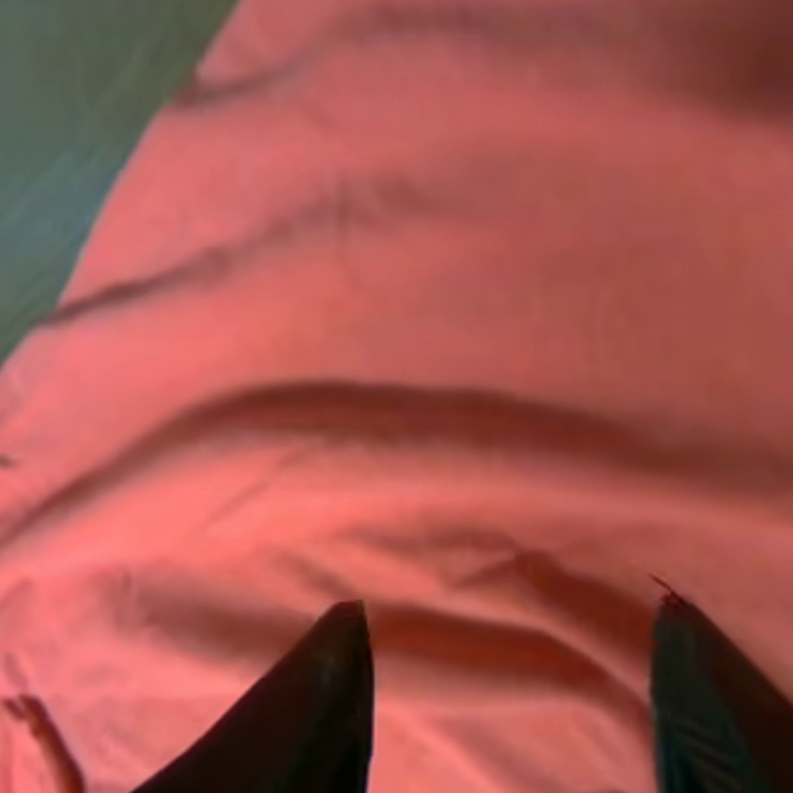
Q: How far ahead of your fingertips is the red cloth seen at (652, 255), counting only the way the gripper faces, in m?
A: Approx. 0.111 metres.
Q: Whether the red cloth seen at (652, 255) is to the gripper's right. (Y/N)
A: Y.
